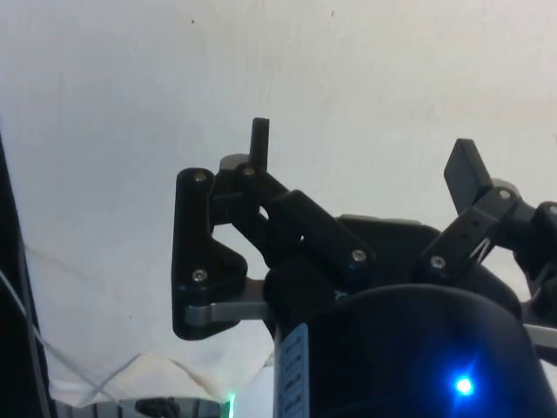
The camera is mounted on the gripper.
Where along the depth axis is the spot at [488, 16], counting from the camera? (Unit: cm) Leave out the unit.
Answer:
44.1
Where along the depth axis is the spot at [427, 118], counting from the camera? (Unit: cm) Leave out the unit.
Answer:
50.4
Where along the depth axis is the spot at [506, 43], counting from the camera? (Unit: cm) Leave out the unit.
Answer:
45.7
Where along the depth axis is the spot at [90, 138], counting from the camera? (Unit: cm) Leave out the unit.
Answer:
52.0
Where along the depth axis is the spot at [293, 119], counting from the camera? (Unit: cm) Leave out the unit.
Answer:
50.5
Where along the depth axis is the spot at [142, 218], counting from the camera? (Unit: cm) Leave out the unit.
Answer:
58.5
